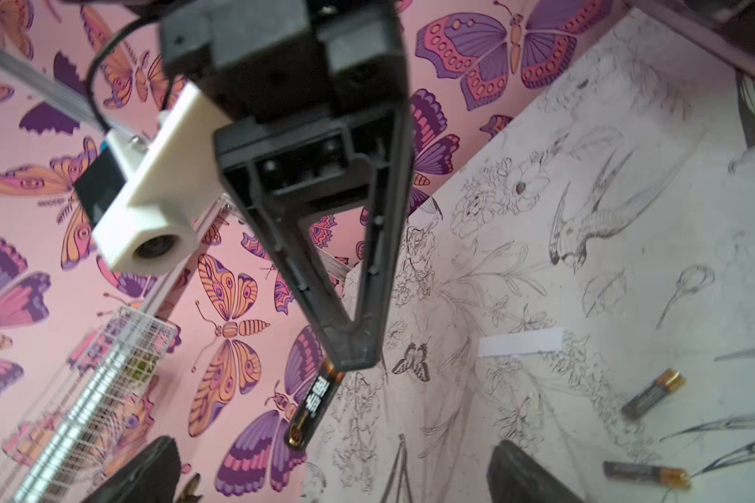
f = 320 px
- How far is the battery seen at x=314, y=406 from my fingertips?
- ~2.0 cm
